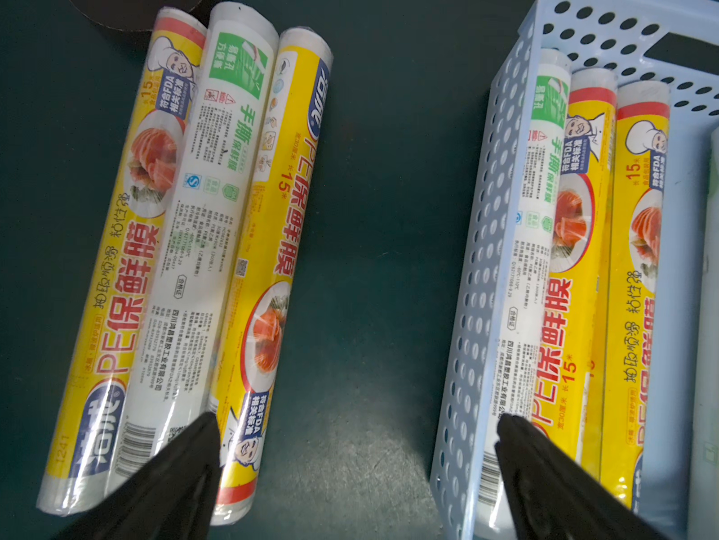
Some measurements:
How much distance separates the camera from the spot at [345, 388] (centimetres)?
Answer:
about 22.7 centimetres
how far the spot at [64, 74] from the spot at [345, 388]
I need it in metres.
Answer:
about 0.315 metres
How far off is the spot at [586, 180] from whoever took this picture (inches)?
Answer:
about 7.8 inches
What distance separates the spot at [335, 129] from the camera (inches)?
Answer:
about 9.4 inches
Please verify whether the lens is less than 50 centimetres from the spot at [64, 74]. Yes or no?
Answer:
yes
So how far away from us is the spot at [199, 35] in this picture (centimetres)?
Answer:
about 20.7 centimetres
